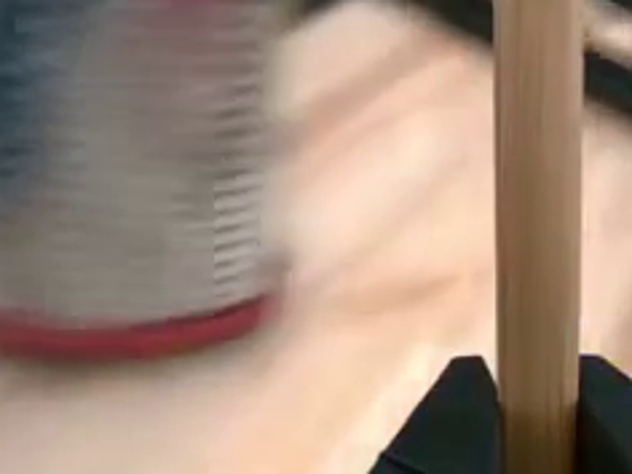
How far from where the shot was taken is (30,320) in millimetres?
395

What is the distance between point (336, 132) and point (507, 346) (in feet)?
1.678

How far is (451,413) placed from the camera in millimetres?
85

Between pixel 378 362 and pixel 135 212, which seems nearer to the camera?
pixel 135 212

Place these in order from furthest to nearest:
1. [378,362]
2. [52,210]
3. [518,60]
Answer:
1. [378,362]
2. [52,210]
3. [518,60]

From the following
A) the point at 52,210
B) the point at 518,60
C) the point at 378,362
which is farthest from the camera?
the point at 378,362

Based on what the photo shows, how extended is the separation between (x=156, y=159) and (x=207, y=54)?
1.93 inches

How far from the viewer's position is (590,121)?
674 mm

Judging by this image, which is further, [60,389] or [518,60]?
[60,389]

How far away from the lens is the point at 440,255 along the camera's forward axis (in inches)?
20.49

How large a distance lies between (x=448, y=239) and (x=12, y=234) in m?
0.258

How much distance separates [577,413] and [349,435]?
1.105 feet

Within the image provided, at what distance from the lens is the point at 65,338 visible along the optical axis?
1.306ft

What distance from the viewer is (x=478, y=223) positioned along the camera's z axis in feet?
1.810

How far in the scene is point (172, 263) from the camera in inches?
15.53

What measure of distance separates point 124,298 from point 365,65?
33.3cm

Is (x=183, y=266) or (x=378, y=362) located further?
(x=378, y=362)

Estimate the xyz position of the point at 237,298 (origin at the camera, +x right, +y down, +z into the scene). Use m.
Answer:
(-0.035, 0.029, 0.423)

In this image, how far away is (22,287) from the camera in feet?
1.269

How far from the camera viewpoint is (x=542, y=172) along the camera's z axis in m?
0.082

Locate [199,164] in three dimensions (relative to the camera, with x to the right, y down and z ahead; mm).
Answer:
(-45, -29, 367)

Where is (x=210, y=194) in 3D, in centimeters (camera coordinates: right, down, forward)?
(-4.2, -1.8, 38.0)

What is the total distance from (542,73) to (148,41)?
266mm
